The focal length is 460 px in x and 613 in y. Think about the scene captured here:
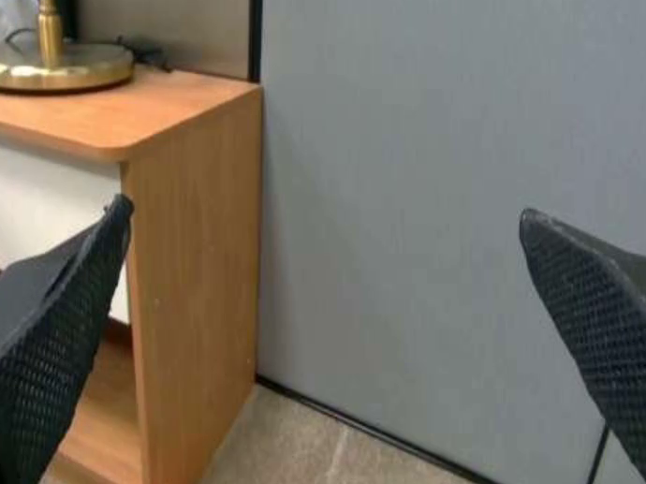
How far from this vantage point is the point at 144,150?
459 millimetres

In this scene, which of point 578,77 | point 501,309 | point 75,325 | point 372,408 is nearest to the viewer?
point 75,325

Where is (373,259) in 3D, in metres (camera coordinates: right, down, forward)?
(0.075, 0.020, 0.710)

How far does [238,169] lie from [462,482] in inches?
20.04

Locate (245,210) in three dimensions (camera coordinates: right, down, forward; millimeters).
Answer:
(-124, -38, 714)

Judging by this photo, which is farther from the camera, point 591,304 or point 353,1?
point 353,1

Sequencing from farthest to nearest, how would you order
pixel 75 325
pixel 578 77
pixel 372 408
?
pixel 372 408 → pixel 578 77 → pixel 75 325

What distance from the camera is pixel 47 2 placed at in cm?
60.7

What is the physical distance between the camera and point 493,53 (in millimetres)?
573

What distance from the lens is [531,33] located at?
553 mm

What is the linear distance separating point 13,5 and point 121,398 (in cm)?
51.6

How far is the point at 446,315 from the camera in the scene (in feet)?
2.250

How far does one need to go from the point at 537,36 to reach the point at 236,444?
63.7 centimetres

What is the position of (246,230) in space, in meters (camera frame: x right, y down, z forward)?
(-0.126, -0.014, 0.733)

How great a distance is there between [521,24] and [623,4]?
0.331 ft

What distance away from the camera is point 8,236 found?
53.0 centimetres

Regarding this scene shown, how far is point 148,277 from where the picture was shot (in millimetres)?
500

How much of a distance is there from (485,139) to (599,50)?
0.142 m

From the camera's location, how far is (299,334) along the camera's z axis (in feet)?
2.648

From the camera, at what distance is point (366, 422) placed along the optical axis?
80.1 centimetres

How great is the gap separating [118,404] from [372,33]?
57.1cm

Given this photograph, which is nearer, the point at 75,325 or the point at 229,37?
the point at 75,325
